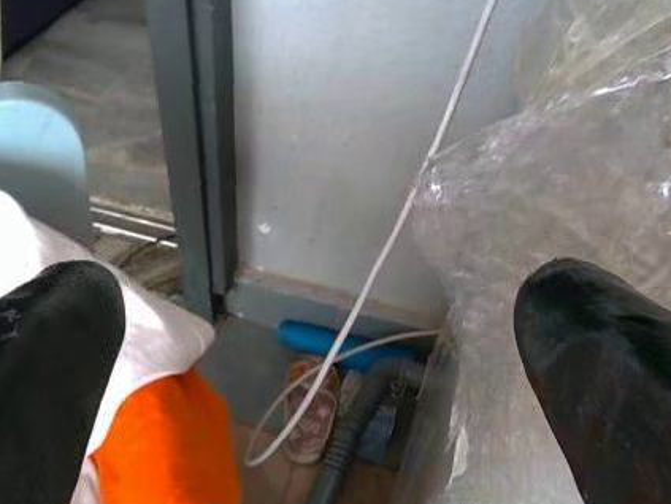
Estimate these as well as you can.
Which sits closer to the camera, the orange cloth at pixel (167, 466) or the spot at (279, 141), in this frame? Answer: I'd say the orange cloth at pixel (167, 466).
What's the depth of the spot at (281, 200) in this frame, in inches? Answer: About 35.5 inches from the camera.
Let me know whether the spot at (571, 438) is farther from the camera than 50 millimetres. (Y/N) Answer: Y
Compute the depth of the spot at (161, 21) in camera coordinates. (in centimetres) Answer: It's 70.3 centimetres away.
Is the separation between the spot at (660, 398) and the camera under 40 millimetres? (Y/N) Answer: N
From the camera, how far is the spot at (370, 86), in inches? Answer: Around 30.1 inches.
